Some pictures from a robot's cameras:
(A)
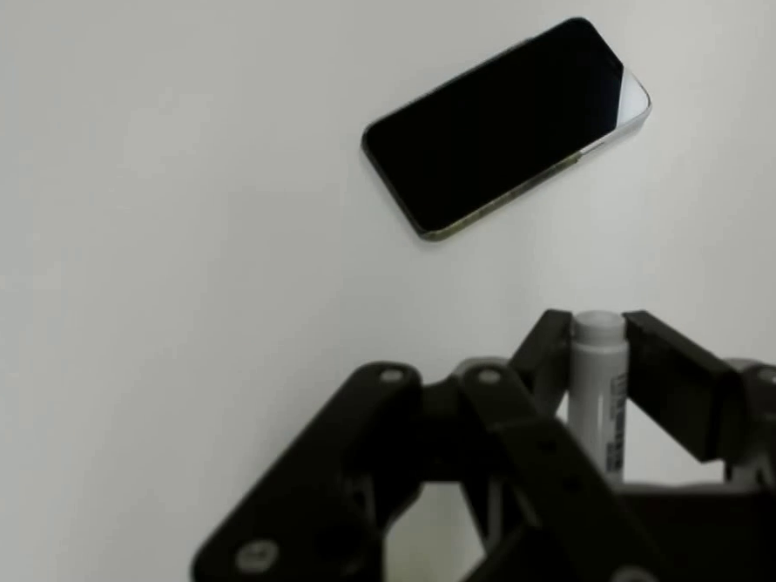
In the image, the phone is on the right.
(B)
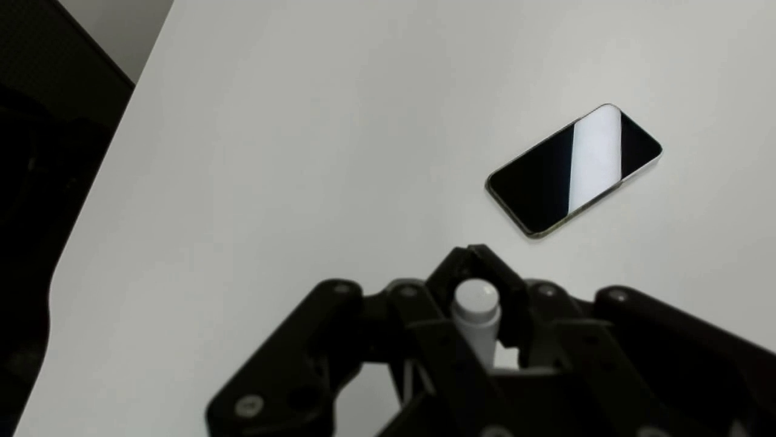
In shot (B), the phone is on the right.
